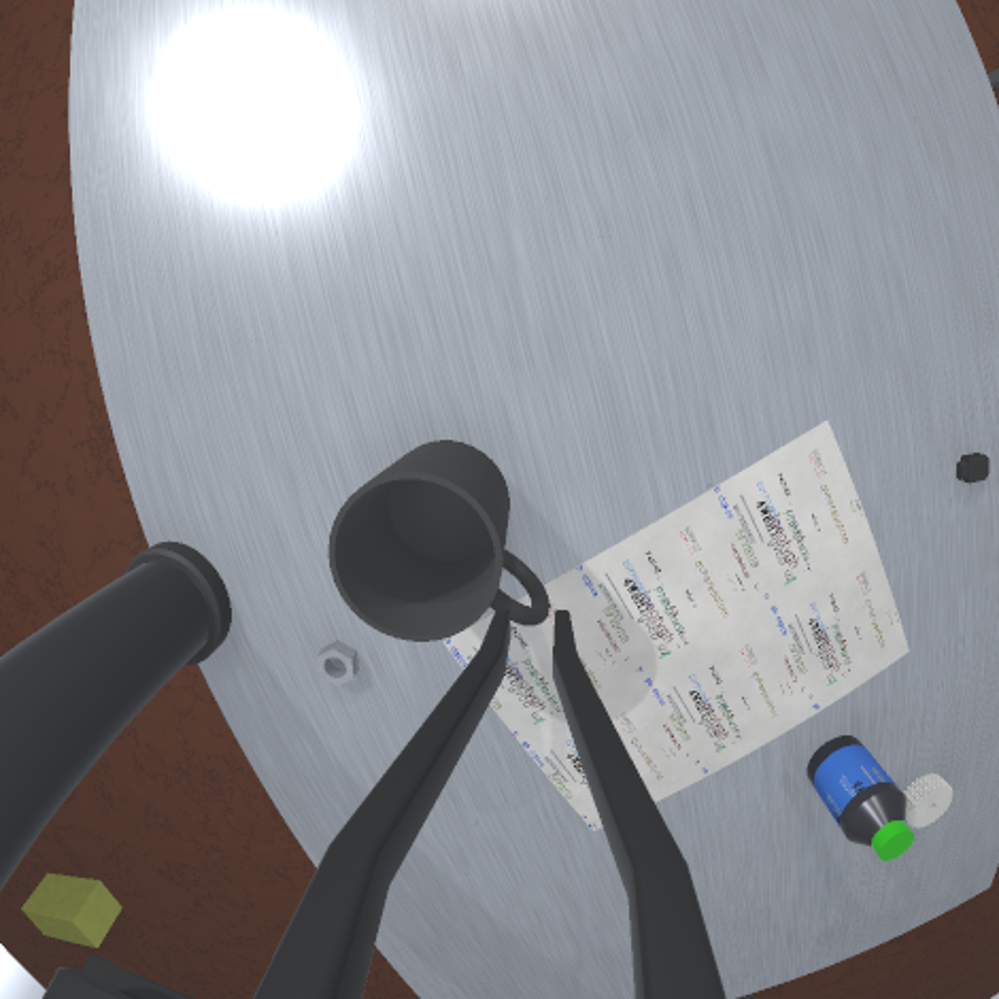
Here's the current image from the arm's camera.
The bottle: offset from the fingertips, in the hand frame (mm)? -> Right: 224mm, then down: 237mm, then forward: 122mm
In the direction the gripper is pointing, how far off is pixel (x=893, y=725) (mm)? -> Approximately 198mm
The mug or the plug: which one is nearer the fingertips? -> The mug
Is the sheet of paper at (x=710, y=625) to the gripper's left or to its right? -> Right
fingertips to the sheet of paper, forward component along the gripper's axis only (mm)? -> Approximately 198mm
